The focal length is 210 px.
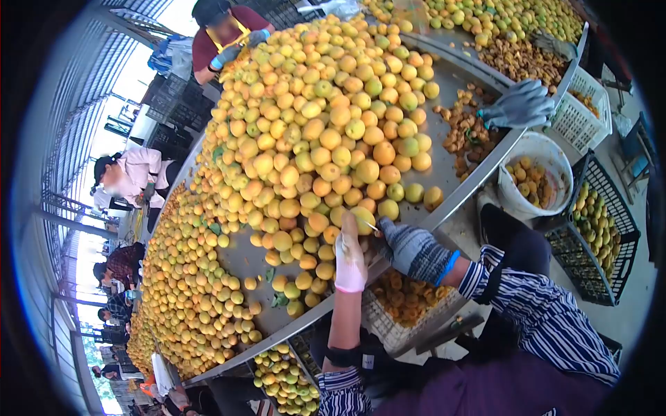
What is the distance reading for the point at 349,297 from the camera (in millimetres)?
335

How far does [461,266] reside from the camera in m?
0.262

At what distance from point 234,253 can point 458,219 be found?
0.848 metres

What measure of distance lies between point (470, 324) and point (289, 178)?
80.2cm

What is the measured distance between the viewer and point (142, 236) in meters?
2.718

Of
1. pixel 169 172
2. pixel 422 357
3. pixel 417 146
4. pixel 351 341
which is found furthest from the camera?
pixel 169 172

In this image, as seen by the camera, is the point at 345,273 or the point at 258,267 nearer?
the point at 345,273

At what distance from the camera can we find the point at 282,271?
56.9cm

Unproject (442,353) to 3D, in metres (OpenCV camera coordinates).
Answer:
(0.408, 0.545, 0.634)

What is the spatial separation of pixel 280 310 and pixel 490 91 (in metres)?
0.841

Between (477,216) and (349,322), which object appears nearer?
(349,322)

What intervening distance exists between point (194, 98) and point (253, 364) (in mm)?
2450

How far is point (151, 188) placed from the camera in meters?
1.077

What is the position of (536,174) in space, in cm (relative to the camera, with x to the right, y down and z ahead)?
(71.1, -14.5, 50.7)

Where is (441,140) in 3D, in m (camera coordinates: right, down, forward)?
(0.242, -0.176, 0.442)

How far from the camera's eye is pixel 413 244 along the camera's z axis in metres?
0.297

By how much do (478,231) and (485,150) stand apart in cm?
42.1

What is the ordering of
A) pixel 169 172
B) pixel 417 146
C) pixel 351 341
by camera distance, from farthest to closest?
pixel 169 172 > pixel 417 146 > pixel 351 341

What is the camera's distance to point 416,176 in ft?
1.575

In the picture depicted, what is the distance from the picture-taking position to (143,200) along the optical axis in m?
1.033

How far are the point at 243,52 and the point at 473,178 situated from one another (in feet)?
4.253

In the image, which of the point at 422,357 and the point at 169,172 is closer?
the point at 422,357

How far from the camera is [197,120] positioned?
1.855 m
